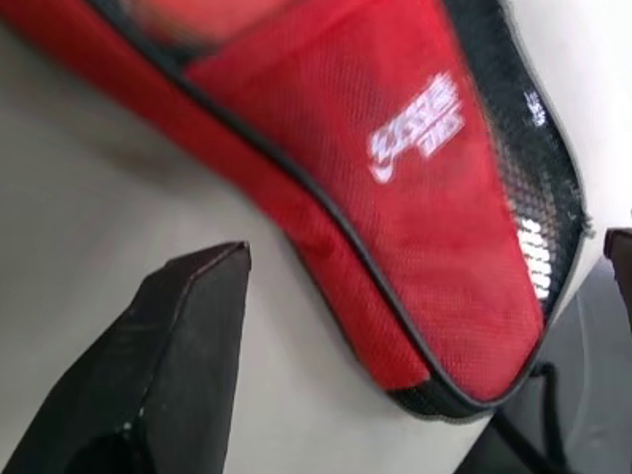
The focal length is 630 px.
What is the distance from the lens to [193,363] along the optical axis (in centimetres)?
7.7

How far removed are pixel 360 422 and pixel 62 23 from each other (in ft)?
0.381

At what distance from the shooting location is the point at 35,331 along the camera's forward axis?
11.2 centimetres

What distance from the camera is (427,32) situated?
166 millimetres

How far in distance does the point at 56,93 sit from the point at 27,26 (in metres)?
0.012

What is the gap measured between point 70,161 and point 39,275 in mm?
21

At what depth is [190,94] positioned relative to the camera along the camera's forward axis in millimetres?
118

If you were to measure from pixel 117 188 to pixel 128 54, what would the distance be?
0.082ft

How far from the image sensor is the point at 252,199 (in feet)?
0.449

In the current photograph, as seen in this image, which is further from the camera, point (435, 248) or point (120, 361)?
point (435, 248)

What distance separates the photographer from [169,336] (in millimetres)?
72

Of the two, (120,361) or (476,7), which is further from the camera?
(476,7)

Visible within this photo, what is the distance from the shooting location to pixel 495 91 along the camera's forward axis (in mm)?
195

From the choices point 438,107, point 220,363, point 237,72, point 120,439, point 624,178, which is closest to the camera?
point 120,439

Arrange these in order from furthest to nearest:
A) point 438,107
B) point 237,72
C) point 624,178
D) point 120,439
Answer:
point 624,178
point 438,107
point 237,72
point 120,439

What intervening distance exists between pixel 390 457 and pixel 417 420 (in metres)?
0.014

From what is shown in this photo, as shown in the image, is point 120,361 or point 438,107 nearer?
point 120,361

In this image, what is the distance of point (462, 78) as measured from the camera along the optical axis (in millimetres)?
177

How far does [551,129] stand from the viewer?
0.226 m

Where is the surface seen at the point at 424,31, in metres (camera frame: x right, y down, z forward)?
(0.030, -0.056, 0.165)

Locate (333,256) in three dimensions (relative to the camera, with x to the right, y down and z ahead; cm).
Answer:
(0.4, 0.4, 14.5)

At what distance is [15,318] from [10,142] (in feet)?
0.097

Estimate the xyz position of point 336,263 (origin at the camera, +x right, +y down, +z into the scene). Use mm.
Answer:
(5, 6, 145)
